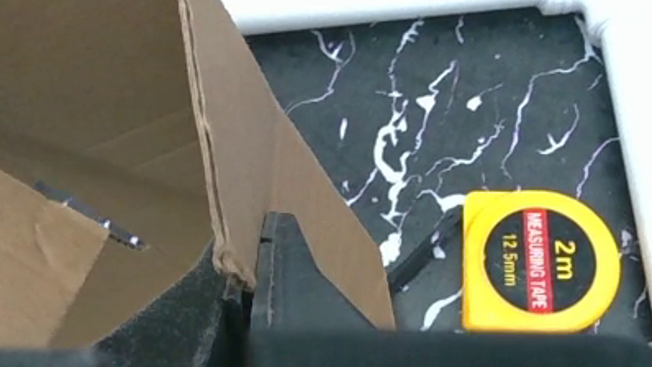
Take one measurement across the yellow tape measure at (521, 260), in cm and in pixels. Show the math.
Real span ~ 5.5 cm
Edge pixels: (465, 260), (620, 262)
Span in the image = sqrt((620 - 465)**2 + (262 - 260)**2) = 155 px
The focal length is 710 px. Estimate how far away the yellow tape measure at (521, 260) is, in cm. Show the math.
Depth = focal length * real span / span in the image = 710 * 5.5 / 155 = 25.2 cm
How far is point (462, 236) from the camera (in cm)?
27.8
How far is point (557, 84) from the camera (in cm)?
31.3
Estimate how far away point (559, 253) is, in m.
0.262
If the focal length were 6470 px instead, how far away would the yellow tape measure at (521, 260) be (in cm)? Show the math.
Depth = focal length * real span / span in the image = 6470 * 5.5 / 155 = 229.6 cm
